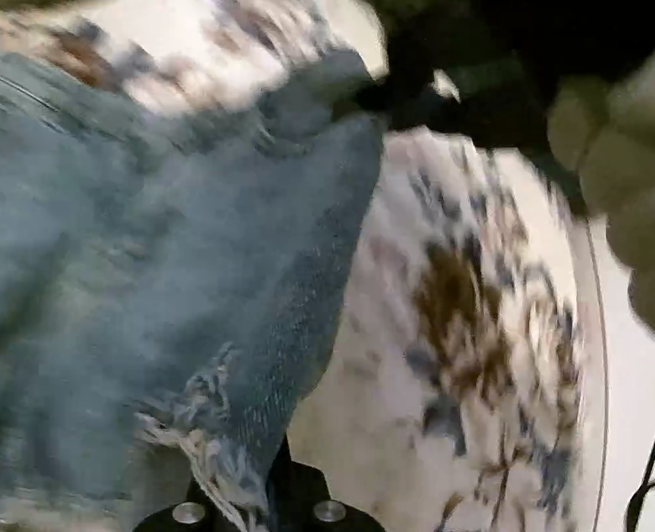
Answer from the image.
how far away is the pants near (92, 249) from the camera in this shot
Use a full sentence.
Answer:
Relative to the camera, the pants near (92, 249) sits at a depth of 0.273 metres.
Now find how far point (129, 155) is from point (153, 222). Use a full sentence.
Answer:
The Euclidean distance from point (153, 222) to point (129, 155) measures 0.079 metres.
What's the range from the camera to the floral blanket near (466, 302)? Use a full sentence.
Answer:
The distance from the camera to the floral blanket near (466, 302) is 0.349 metres.
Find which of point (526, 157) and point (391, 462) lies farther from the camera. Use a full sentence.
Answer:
Between point (391, 462) and point (526, 157), the one that lies farther from the camera is point (526, 157).
